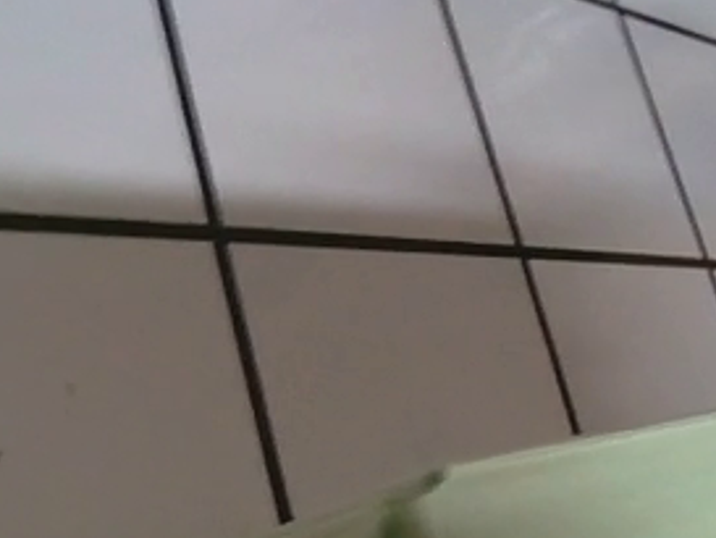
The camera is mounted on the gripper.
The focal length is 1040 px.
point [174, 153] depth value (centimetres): 22
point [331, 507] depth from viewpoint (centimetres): 21
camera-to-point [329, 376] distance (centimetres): 22
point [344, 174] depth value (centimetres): 25
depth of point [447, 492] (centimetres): 8
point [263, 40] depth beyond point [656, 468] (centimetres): 15
